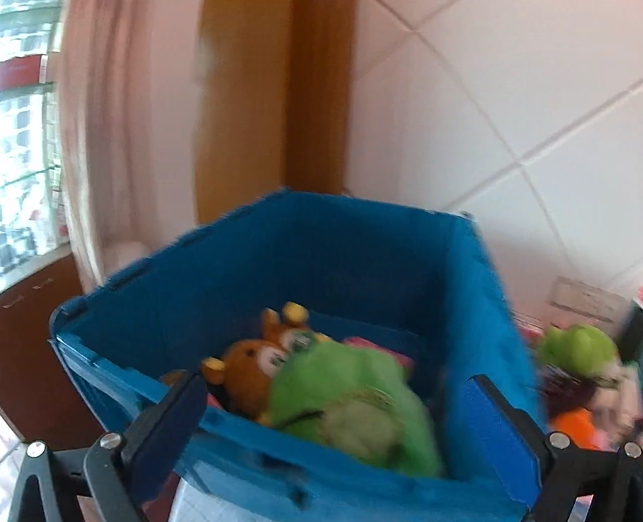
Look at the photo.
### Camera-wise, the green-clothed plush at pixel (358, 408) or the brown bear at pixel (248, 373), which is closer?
The green-clothed plush, I think.

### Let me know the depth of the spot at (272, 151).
Close to 25.6 in.

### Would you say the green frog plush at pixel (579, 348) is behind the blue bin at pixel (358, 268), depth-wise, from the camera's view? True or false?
False

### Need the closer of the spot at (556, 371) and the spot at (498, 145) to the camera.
That would be the spot at (556, 371).

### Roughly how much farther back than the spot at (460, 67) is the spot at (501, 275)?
5.0 in.

